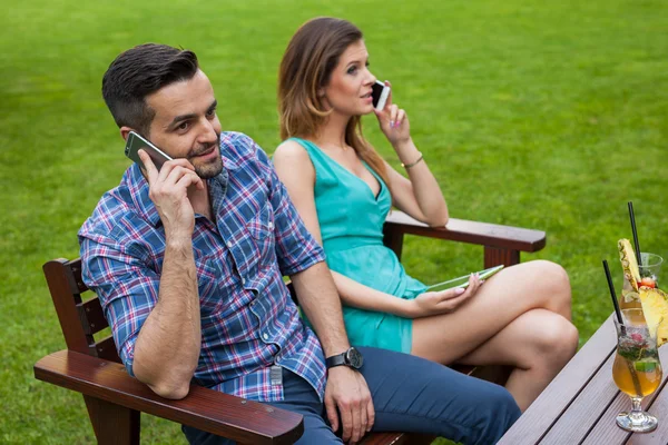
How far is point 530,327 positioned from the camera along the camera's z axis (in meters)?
2.92

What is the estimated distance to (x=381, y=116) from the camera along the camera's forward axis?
11.2 ft

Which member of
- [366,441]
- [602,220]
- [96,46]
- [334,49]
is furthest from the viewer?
[96,46]

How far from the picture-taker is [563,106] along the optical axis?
27.0 ft

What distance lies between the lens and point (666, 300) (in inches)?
90.2

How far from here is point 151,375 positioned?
220 centimetres

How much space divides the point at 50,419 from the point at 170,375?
1.74 metres

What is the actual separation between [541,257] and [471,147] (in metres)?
2.29

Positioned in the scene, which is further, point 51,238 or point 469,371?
point 51,238

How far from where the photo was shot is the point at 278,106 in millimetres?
3383

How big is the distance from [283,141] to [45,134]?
5.55 metres

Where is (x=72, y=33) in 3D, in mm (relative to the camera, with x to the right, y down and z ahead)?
(-4134, -2988, 13992)

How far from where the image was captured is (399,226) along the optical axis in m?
3.53

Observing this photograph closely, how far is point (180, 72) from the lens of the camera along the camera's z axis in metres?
2.41

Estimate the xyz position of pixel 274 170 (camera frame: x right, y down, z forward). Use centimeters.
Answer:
(-19, -17, 288)

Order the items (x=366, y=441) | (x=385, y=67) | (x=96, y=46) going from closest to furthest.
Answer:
(x=366, y=441), (x=385, y=67), (x=96, y=46)

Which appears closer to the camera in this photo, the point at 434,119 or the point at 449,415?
the point at 449,415

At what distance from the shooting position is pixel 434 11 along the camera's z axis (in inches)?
568

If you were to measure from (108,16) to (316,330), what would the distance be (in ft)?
46.1

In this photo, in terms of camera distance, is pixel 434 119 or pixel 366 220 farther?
pixel 434 119

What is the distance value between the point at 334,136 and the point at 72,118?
606 cm

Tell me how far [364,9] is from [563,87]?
6.69 meters

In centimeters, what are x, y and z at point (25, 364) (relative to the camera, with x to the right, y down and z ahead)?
(-144, 66, 412)
